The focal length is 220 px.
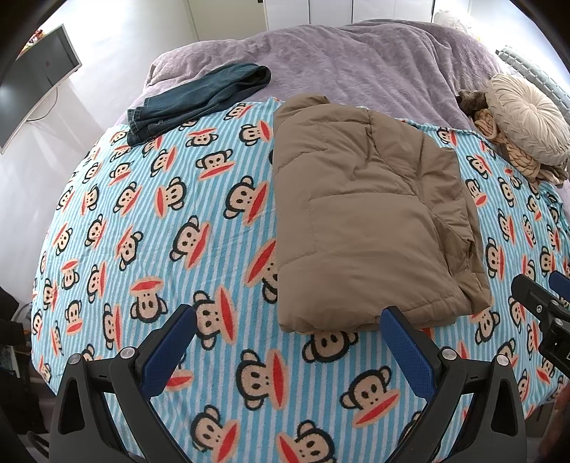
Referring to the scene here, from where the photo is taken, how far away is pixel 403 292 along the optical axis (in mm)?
177

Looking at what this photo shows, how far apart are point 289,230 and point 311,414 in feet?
0.755

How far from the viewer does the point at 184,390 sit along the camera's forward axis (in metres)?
0.228

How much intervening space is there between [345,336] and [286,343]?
78 millimetres

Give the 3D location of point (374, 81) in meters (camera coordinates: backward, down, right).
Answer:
(-0.537, -0.531, 0.294)

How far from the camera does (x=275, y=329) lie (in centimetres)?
27.0

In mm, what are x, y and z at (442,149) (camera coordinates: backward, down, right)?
(-223, -127, 213)

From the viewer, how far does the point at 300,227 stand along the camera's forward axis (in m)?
0.220

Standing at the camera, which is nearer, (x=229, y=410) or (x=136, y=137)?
(x=229, y=410)

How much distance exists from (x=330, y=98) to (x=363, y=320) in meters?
0.556

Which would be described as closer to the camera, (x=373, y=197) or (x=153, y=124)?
(x=373, y=197)

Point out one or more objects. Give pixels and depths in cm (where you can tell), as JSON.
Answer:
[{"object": "monitor", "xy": [32, 82]}, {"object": "purple bedspread", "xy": [356, 57]}, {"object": "monkey-print blanket", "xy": [178, 228], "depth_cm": 34.0}]

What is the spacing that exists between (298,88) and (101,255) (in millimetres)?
651

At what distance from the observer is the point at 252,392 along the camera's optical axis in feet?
0.761

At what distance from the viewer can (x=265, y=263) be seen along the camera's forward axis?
0.309 meters

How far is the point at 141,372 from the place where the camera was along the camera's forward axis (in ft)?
0.192

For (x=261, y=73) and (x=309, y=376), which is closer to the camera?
(x=309, y=376)

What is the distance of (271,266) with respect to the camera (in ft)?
1.002
